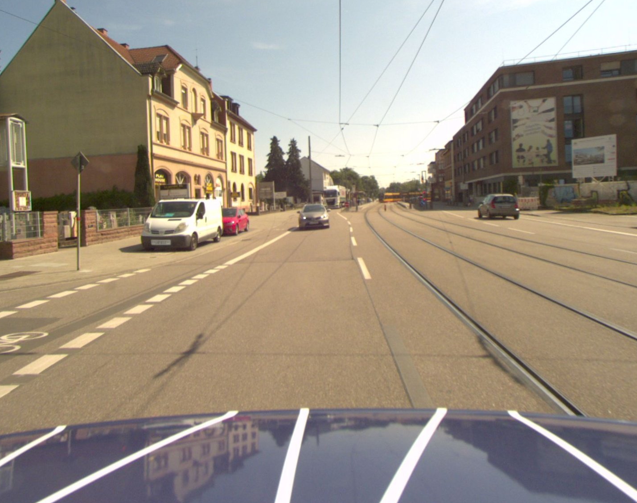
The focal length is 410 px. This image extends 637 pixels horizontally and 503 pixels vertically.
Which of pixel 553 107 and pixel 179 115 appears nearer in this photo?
pixel 179 115

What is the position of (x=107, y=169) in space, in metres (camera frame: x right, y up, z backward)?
(-14.50, 5.67, -26.78)

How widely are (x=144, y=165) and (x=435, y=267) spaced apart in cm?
2163

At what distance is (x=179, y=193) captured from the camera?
88.4ft

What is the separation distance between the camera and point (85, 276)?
10.1 meters

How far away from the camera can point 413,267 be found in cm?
979

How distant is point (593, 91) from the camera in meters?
47.2

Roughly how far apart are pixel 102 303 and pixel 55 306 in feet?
2.47

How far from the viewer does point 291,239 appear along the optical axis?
735 inches

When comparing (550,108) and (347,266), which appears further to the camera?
(550,108)

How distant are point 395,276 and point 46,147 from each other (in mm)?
28045

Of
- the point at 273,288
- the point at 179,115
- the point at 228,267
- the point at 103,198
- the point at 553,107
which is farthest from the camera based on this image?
the point at 553,107

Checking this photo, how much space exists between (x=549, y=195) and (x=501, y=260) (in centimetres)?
2977

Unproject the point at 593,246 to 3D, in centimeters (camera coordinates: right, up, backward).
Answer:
(801, 21, -1227)

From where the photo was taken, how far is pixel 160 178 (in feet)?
92.8

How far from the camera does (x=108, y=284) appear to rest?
9236mm

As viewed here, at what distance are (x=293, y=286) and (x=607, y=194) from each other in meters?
32.6

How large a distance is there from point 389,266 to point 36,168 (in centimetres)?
2768

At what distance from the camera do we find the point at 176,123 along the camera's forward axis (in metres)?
30.0

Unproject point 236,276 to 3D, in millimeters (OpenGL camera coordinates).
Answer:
(-1976, -547, -9634)

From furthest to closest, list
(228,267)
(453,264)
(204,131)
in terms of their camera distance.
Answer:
(204,131)
(228,267)
(453,264)

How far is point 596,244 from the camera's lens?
494 inches

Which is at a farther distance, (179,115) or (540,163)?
(540,163)
